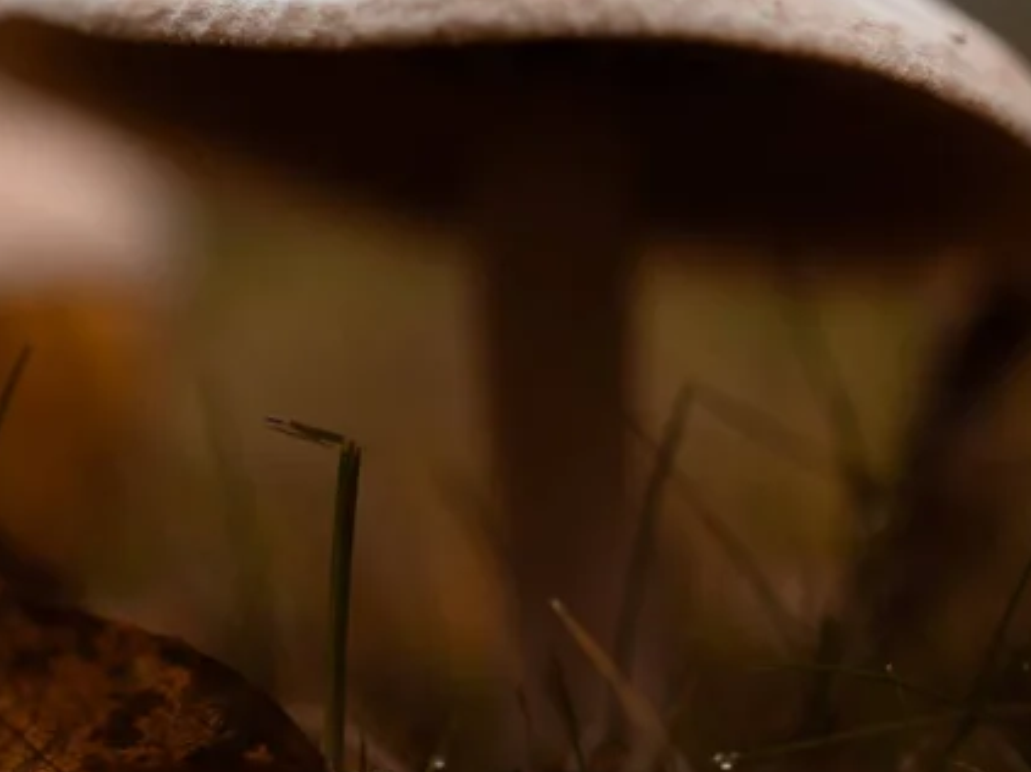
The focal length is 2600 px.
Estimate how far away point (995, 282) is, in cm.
24.4
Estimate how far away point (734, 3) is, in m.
0.166
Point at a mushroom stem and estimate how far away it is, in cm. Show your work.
Position in the image: (558, 348)
Endpoints: (538, 665), (553, 94)
Apparent size = √((553 - 538)² + (665 - 94)²) = 571 px
Physical size ≈ 4.7 cm
Distance = focal length · physical size / apparent size = 2600 · 4.7 / 571 = 21.4 cm
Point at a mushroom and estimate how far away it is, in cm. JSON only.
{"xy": [560, 108], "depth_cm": 21.1}
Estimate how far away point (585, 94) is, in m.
0.211
